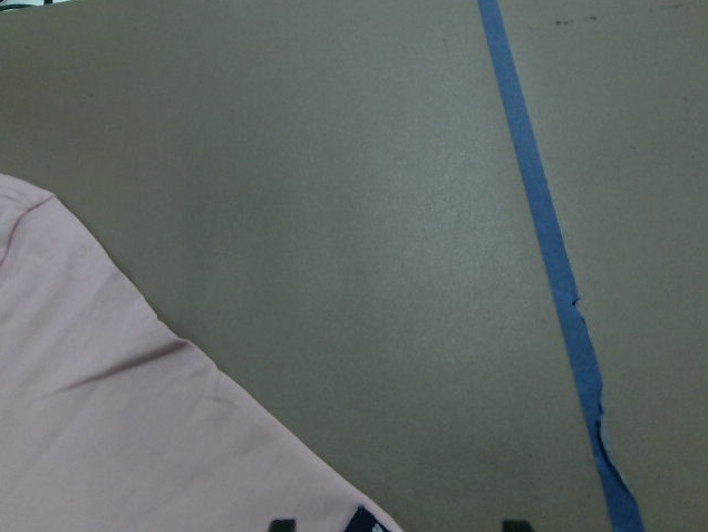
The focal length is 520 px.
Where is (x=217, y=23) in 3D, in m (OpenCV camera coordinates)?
(-0.075, -0.134, 0.286)

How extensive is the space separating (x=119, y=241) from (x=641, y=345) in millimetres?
224

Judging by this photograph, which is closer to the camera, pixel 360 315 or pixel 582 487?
pixel 582 487

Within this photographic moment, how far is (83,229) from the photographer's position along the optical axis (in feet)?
0.788

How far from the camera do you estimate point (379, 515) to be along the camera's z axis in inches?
7.07

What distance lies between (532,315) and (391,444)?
0.243 ft

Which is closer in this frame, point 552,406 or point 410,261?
point 552,406

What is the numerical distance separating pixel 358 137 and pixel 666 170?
137mm

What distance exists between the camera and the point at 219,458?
193 millimetres

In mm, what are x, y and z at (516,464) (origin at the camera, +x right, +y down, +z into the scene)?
(58, 70, 183)

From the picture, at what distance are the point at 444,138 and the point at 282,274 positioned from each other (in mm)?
98

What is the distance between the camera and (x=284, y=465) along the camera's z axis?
0.623 ft

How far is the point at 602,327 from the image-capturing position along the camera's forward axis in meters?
0.199

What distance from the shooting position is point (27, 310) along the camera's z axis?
22.6 centimetres

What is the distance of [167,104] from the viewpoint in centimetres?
26.6

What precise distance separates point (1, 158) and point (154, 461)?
0.588 feet

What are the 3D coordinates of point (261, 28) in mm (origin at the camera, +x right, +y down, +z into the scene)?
(-50, -130, 281)

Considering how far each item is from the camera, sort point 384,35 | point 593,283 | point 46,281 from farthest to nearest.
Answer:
1. point 384,35
2. point 46,281
3. point 593,283

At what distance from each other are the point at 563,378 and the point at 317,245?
0.112 meters

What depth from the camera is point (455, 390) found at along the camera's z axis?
19.5 cm

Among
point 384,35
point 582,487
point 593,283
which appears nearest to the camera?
point 582,487

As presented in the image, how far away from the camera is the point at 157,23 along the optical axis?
290 millimetres

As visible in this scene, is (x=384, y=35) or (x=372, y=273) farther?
(x=384, y=35)
